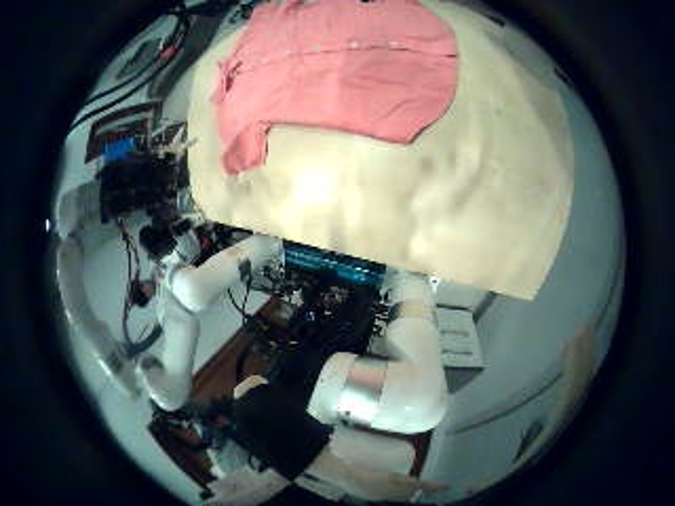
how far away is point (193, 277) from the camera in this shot It's about 27.8 cm away.
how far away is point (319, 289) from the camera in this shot It's about 44.4 cm away.
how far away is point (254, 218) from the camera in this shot It's about 44.4 cm away.
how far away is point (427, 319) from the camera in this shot It's about 22.0 cm away.
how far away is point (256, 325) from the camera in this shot It's about 28.0 cm away.
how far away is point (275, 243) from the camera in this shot It's about 48.9 cm away.
